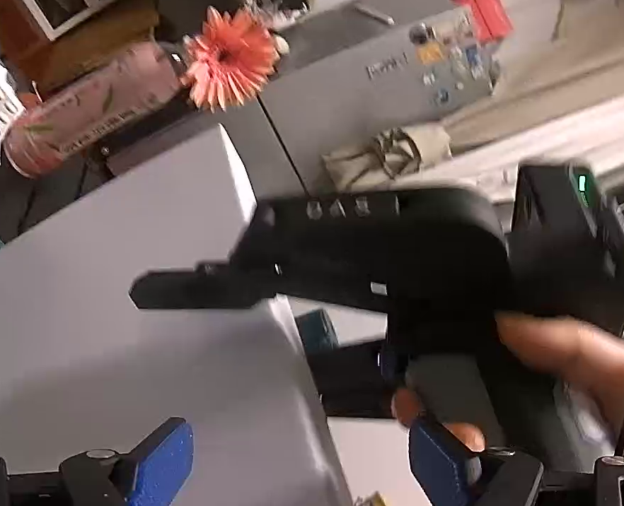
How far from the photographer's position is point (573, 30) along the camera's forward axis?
2.137 metres

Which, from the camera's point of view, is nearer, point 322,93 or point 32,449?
point 32,449

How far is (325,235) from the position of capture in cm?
17.3

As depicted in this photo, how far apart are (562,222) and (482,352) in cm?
5.5

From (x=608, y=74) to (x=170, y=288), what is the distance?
6.667 feet

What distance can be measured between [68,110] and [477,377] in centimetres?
42.3

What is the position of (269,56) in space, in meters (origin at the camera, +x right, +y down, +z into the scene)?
(-0.038, -0.180, 0.455)

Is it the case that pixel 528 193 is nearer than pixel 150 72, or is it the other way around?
pixel 528 193

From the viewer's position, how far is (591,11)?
218.7 centimetres

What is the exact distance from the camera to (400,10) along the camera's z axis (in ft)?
5.867

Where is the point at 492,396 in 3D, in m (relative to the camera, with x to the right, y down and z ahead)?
(0.062, 0.048, 0.169)

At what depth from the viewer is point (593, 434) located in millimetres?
152

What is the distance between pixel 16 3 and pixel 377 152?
144.1 cm

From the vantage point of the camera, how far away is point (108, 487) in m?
0.082

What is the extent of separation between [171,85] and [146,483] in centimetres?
41.3

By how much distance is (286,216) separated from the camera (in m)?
0.178

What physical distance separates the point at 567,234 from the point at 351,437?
130.7cm

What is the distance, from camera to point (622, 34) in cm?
188.9

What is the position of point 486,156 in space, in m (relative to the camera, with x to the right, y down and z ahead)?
(0.596, -0.339, 1.723)

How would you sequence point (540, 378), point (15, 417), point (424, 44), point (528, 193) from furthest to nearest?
point (424, 44) → point (15, 417) → point (528, 193) → point (540, 378)

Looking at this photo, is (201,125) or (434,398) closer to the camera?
(434,398)

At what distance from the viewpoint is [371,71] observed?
1729 millimetres

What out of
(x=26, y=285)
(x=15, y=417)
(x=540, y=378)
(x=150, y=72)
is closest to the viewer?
(x=540, y=378)
